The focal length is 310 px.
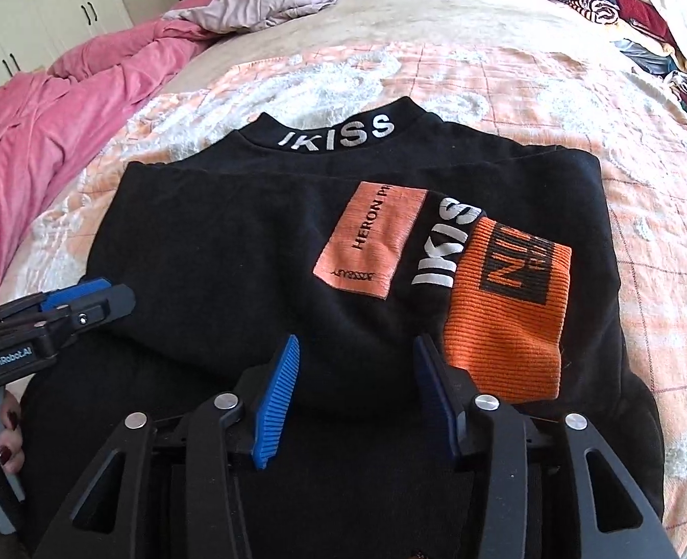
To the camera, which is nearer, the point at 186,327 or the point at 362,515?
the point at 362,515

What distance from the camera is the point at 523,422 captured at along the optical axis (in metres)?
0.064

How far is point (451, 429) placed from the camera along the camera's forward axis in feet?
0.225

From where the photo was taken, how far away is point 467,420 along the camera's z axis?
0.237 feet

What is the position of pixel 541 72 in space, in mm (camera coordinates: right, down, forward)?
(242, -253, 265)

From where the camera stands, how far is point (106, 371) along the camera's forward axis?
0.495ft

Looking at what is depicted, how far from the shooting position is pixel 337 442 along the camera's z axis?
11.9cm

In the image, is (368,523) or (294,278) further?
(294,278)

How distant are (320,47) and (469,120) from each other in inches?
14.46

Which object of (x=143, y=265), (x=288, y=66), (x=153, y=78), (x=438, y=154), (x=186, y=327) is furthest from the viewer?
(x=153, y=78)

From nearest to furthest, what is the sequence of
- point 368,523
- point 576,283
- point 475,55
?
1. point 368,523
2. point 576,283
3. point 475,55

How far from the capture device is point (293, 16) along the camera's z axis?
0.712 meters

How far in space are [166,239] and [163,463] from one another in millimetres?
155

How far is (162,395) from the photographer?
0.139m

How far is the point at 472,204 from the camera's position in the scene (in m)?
0.161

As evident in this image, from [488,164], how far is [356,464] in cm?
17.9

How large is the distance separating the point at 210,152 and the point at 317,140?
10.8 centimetres

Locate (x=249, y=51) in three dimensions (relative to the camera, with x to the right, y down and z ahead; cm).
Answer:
(-21.5, -50.0, 54.1)

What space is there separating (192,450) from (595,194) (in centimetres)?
21.6

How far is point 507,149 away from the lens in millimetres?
182

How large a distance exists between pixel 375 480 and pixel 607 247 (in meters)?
0.156

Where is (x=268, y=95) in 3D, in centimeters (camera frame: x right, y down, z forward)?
(-9.1, -21.6, 31.9)

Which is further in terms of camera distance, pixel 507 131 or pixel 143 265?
pixel 507 131
